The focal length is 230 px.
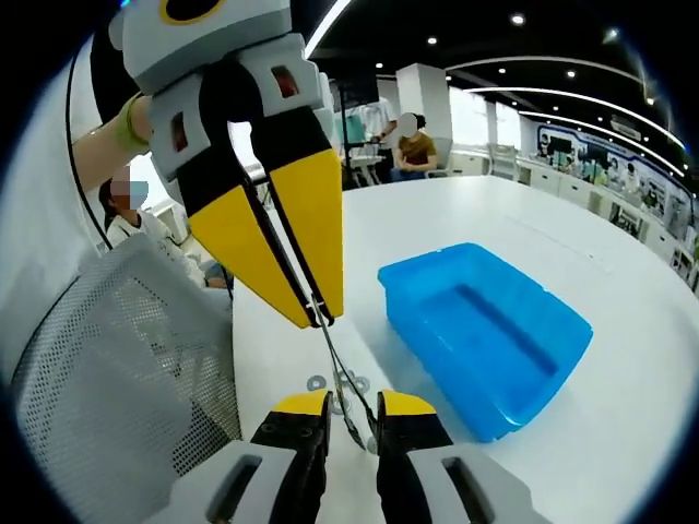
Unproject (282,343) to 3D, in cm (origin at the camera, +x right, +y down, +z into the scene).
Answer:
(-6.9, 6.2, 21.2)

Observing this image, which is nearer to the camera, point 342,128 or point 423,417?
point 423,417

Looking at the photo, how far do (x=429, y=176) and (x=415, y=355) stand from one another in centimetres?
213.0

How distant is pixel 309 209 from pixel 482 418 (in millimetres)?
144

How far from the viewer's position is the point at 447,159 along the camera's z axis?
6.493 ft

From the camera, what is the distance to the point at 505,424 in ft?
0.272

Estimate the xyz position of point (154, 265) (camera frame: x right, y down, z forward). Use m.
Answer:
(-0.205, -0.015, 0.174)

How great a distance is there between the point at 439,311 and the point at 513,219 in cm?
38.6

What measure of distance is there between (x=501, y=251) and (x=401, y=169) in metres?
1.952

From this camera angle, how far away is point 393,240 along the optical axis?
372 millimetres

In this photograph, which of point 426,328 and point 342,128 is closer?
point 426,328

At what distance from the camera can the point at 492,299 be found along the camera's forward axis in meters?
0.209

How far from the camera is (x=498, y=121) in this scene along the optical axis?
12.908 ft

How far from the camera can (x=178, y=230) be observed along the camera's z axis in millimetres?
3149

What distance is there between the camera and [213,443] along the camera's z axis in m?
0.127

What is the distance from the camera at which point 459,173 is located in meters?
2.936

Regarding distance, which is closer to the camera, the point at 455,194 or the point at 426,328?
the point at 426,328
